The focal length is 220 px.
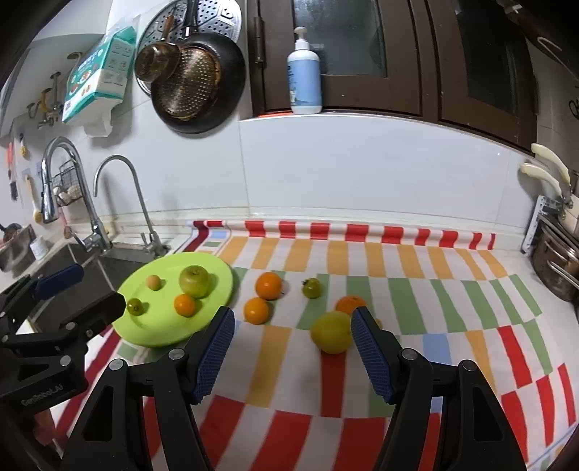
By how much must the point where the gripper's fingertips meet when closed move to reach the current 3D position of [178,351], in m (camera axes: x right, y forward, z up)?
(-0.045, -0.058, -0.003)

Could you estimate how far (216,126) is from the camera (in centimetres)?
38.1

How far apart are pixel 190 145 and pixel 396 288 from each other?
0.487 meters

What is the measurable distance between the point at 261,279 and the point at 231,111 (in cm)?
31.6

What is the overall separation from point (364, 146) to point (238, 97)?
25.4 centimetres

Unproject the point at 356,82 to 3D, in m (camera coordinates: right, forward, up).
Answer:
(0.131, 0.348, 0.339)

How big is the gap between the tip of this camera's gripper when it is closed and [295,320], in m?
0.164

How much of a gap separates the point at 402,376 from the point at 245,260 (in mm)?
369

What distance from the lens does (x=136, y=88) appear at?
336mm

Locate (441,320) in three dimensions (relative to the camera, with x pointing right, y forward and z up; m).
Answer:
(0.210, 0.252, -0.100)

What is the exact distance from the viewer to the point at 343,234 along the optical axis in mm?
439

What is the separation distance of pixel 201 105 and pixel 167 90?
9.4 cm

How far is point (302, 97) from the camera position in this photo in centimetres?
33.8

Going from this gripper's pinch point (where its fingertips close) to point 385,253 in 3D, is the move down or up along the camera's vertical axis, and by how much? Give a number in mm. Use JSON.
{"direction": "up", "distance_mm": 28}

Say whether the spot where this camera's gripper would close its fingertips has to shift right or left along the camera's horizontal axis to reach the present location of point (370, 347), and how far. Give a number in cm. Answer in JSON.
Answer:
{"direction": "right", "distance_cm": 3.2}

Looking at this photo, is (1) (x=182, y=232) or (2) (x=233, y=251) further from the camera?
(1) (x=182, y=232)

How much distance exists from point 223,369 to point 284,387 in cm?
7.3

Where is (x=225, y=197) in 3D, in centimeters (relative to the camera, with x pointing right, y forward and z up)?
(-14.8, 46.9, 11.5)

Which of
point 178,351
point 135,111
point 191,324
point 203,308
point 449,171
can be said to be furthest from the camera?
point 135,111

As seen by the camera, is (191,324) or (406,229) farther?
(406,229)

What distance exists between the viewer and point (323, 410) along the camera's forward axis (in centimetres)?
17.7

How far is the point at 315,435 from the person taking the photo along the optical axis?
15.4 centimetres

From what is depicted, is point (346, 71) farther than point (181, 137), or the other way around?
point (181, 137)

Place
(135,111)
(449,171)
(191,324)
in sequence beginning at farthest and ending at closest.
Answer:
(135,111) → (449,171) → (191,324)

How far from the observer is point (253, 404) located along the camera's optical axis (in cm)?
18.5

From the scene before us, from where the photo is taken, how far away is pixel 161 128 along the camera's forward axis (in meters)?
0.396

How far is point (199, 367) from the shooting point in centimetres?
6.7
